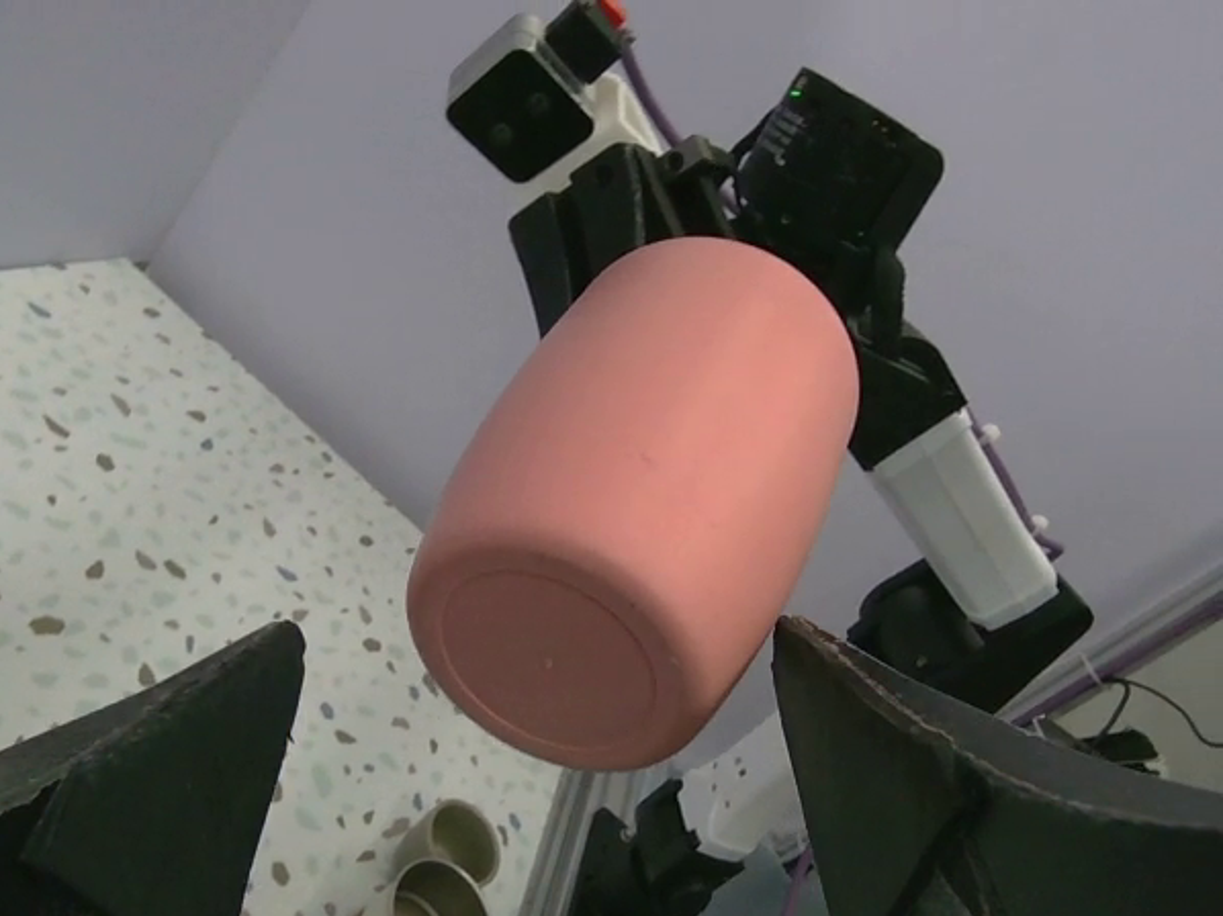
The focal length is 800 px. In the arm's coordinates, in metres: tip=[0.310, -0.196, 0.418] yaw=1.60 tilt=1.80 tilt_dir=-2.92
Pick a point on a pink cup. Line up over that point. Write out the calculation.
Pink cup: at (620, 536)
Spot straight below the gripper: below the image
Error right in the image ~ -0.012 m
Error up in the image ~ -0.020 m, after correcting for the viewing angle (in raw pixels, the point is above the landing spot)
Image right, in the arm's axes = (cos(yaw), sin(yaw)) = (cos(1.60), sin(1.60)) = (-0.029, 1.000)
Image up, in the arm's axes = (-sin(yaw), cos(yaw)) = (-1.000, -0.029)
Move = error right * image right + error up * image up = -0.012 * (-0.029, 1.000) + (-0.020) * (-1.000, -0.029) = (0.020, -0.011) m
Goal = tip + move = (0.310, -0.196) + (0.020, -0.011) = (0.330, -0.207) m
Distance to move = sqrt(0.020**2 + (-0.011)**2) = 0.023 m
Lined up already (within 0.02 m)? 0.023 >= 0.02, so no
